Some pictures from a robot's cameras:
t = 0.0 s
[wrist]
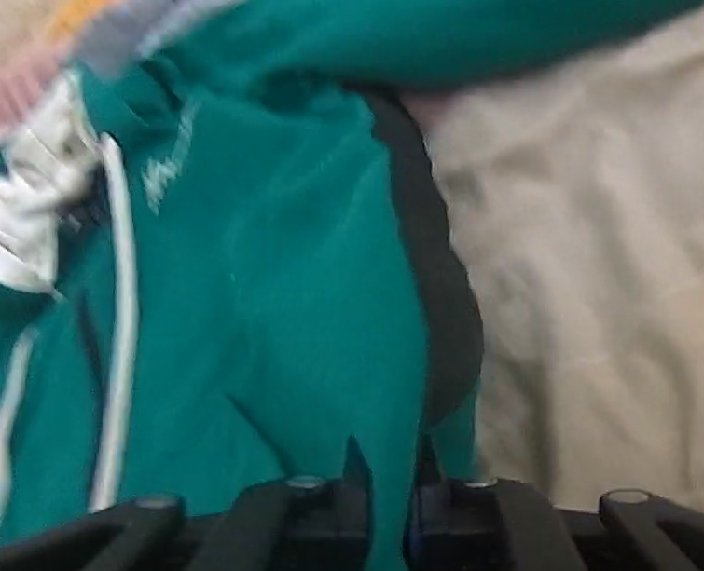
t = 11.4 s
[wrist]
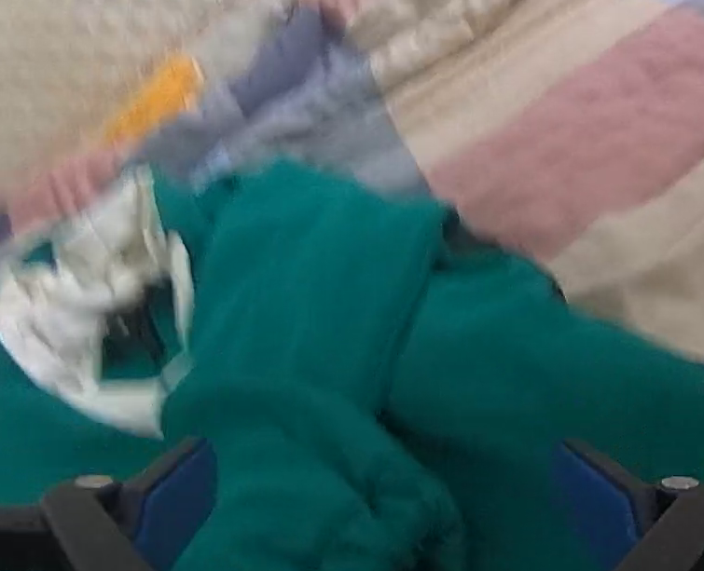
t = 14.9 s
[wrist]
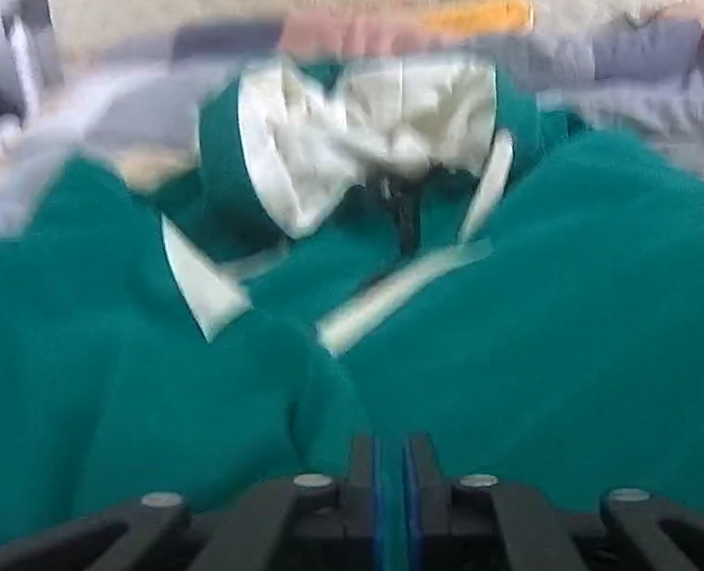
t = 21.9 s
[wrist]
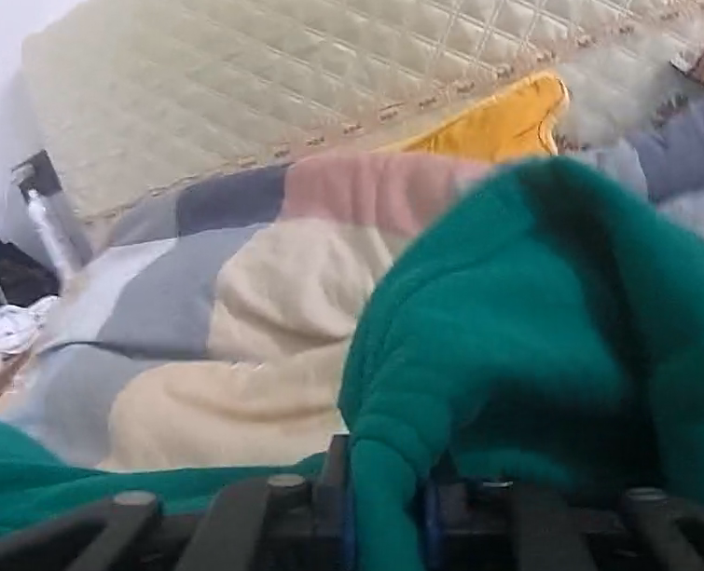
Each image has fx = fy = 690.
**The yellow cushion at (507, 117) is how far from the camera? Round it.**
roughly 79cm

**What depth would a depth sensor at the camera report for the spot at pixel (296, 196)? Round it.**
roughly 71cm

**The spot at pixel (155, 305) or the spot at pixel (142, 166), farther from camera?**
the spot at pixel (142, 166)

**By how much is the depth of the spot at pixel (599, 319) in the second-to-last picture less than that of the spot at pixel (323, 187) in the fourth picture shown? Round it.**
43cm

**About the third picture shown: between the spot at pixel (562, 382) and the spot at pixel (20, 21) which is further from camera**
the spot at pixel (20, 21)

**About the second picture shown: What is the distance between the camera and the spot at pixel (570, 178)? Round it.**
roughly 38cm

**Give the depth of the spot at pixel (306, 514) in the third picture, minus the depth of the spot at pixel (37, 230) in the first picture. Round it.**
-49cm

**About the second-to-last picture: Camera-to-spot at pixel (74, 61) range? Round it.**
roughly 116cm

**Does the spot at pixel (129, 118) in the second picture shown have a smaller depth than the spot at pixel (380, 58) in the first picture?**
no

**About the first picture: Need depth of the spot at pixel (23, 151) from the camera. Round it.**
roughly 63cm

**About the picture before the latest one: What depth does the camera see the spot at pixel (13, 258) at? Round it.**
roughly 39cm

